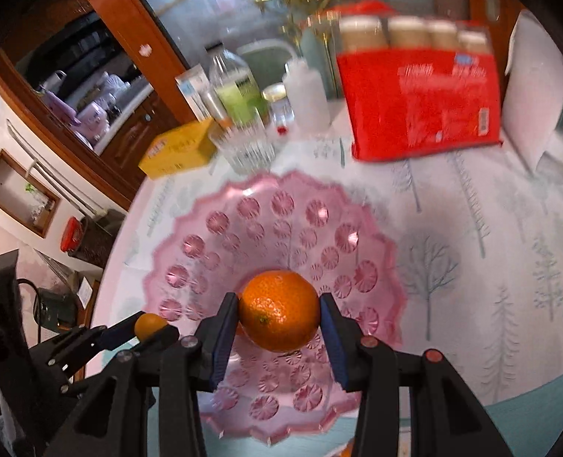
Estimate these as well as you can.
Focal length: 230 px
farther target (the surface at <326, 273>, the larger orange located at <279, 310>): The surface at <326, 273>.
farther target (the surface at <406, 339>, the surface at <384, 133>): The surface at <384, 133>.
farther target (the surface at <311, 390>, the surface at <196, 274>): The surface at <196, 274>.
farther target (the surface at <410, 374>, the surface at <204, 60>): The surface at <204, 60>.
